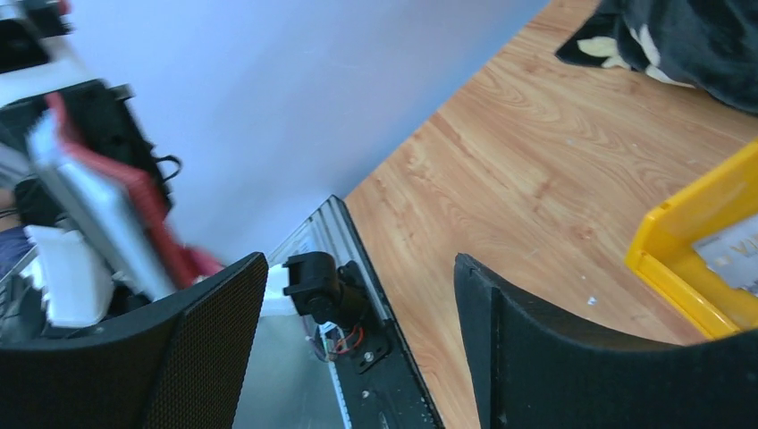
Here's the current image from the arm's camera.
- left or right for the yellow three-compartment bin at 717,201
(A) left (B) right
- B
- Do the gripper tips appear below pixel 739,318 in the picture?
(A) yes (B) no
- B
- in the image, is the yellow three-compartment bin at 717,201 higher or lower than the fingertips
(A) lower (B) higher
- B
